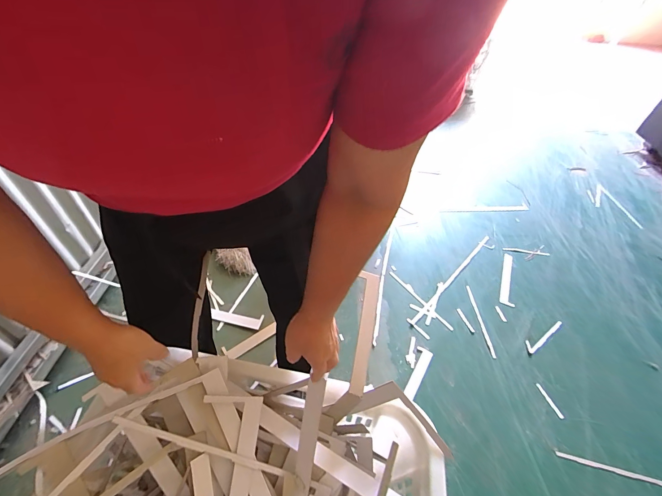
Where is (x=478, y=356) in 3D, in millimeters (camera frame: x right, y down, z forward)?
(482, 356, 1040)

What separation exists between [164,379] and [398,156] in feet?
1.614

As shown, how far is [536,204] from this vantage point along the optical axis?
5.341 feet

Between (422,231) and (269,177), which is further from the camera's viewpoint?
(422,231)

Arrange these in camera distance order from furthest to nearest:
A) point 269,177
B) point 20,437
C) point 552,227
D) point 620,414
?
point 552,227, point 620,414, point 20,437, point 269,177

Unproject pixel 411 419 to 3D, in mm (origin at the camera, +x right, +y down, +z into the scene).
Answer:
(135, 288, 535)

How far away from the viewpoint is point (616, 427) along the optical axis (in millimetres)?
897

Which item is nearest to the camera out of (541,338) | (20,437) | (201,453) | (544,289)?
(201,453)

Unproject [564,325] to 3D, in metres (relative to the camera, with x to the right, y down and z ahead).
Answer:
(0.817, 0.273, 1.118)

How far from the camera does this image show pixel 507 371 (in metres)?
1.011

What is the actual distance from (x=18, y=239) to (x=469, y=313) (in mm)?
1217

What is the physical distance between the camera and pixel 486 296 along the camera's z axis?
122.4cm

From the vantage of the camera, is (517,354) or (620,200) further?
(620,200)

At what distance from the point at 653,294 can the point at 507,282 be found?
50.1 centimetres

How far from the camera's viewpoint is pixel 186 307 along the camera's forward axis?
1.825ft

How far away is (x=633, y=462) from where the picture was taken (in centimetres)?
83.3

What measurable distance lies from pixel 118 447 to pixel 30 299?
1.342ft

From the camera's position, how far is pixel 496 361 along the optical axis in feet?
3.382

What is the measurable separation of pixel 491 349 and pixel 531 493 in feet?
1.273

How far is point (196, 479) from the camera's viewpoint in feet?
1.567

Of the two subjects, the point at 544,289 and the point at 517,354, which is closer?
the point at 517,354

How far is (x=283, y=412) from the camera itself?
586 millimetres

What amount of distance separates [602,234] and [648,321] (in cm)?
45.8
